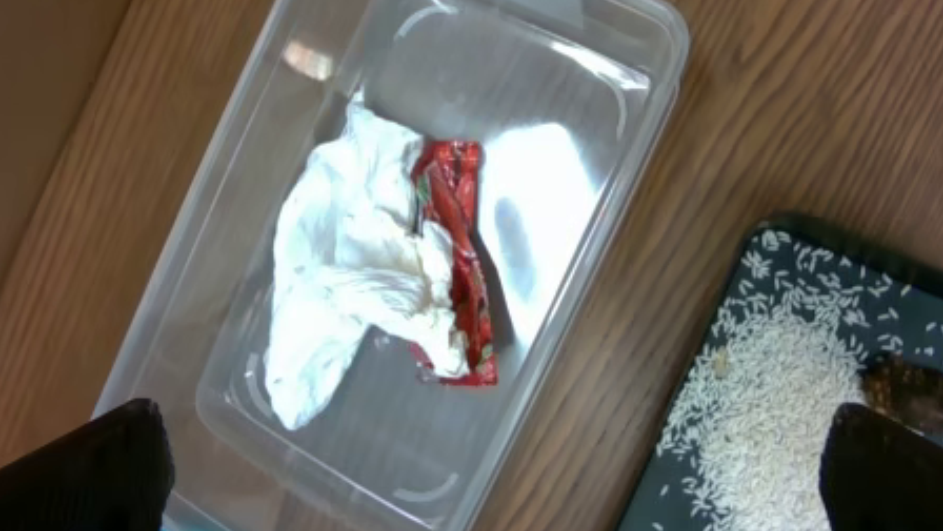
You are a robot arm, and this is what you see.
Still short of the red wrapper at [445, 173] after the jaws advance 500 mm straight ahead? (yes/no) no
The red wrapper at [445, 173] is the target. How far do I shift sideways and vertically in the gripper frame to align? To center the red wrapper at [445, 173] on the tool axis, the gripper moves 29 mm to the left and 82 mm down.
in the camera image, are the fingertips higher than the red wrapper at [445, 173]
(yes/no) No.
